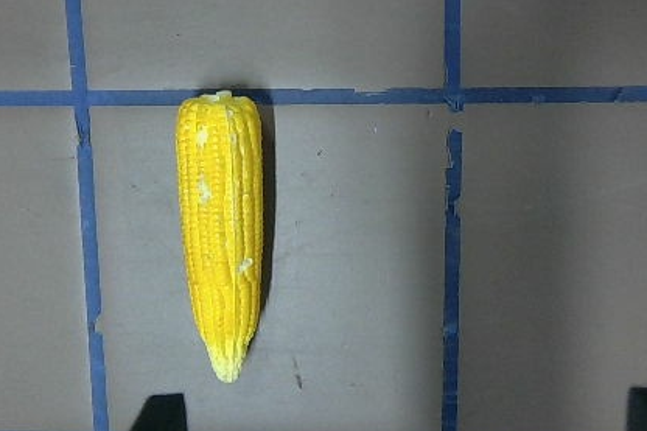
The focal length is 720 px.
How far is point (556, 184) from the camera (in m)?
0.463
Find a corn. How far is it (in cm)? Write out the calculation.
Position in the image: (218, 131)
Endpoints: (183, 238), (262, 235)
Apparent size = sqrt((262 - 183)^2 + (238 - 235)^2) = 79 px
Physical size: about 4.8 cm
Distance from the camera = focal length * physical size / apparent size = 720 * 4.8 / 79 = 43.7 cm
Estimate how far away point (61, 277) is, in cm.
48.5
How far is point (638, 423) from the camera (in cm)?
13.8
